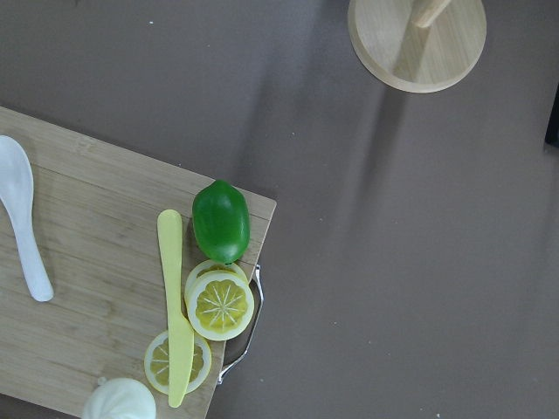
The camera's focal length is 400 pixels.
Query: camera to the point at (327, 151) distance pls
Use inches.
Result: 16.2 in
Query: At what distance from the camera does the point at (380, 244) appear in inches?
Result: 16.0 in
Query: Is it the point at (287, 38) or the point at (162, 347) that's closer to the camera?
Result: the point at (162, 347)
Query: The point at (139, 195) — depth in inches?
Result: 14.8 in
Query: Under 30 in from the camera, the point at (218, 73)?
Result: yes
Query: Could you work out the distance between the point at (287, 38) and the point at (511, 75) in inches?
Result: 9.7 in
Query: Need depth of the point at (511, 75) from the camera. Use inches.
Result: 17.2 in
